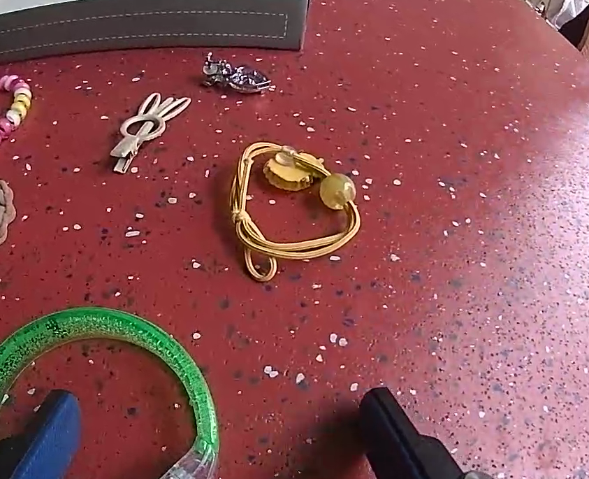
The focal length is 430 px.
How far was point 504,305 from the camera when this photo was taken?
154 mm

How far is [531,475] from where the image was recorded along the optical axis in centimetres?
11.6

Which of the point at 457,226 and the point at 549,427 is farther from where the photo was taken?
the point at 457,226

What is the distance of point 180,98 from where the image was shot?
197 mm

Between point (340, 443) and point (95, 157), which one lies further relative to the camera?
point (95, 157)

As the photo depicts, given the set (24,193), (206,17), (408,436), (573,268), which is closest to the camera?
(408,436)

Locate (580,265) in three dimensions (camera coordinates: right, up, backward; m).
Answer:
(0.140, -0.008, -0.175)

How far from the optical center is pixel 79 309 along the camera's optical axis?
0.11 meters

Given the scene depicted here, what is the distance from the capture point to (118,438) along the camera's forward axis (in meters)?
0.11

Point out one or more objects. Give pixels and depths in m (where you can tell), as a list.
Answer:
- bow clip [149, 129]: 0.177 m
- small silver brooch [237, 76]: 0.202 m
- green bangle [90, 422]
- yellow cord tie [293, 212]

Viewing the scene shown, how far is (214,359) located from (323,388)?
0.113 ft

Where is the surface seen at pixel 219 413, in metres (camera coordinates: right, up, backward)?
(-0.021, -0.050, -0.116)

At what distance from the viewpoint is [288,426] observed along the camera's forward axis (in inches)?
4.60

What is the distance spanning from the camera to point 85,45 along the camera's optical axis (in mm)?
213

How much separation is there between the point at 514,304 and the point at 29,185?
0.669 feet

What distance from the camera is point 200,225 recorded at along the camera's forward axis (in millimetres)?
154

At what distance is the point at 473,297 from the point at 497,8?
1.257ft

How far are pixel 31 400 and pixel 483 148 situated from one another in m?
0.23
